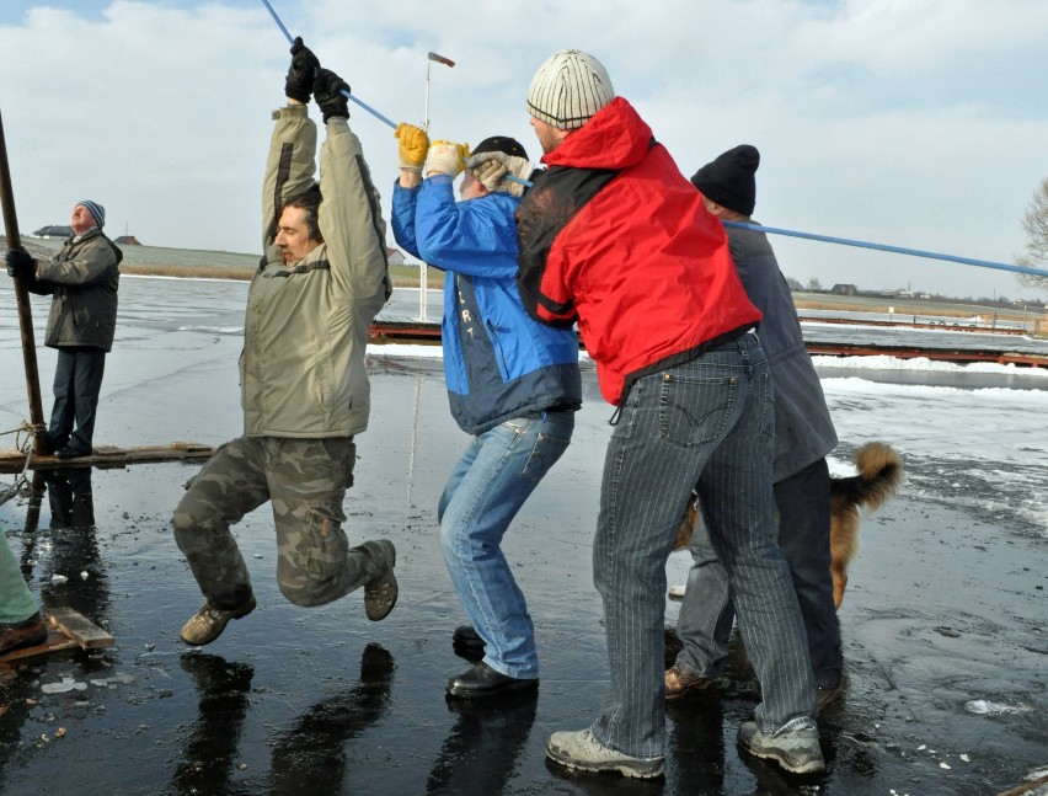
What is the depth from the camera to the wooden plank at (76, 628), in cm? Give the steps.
Opposite edges: (51, 608), (106, 648)
Real size parallel to the image plane: about 26.5 cm
Size in pixels = sqrt((106 - 51)^2 + (648 - 608)^2) = 68 px
Focal length: about 1030 px
Depth = focal length * real size / size in pixels = 1030 * 26.5 / 68 = 401.4 cm
